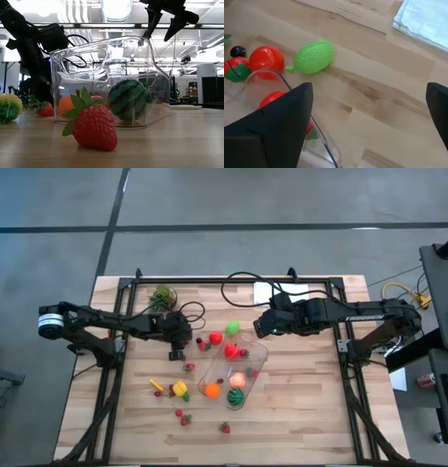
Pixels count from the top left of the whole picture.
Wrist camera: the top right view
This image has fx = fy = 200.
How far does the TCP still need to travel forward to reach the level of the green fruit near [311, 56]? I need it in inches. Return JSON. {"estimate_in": 7.7}
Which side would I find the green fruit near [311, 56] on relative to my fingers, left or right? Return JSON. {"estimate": "left"}
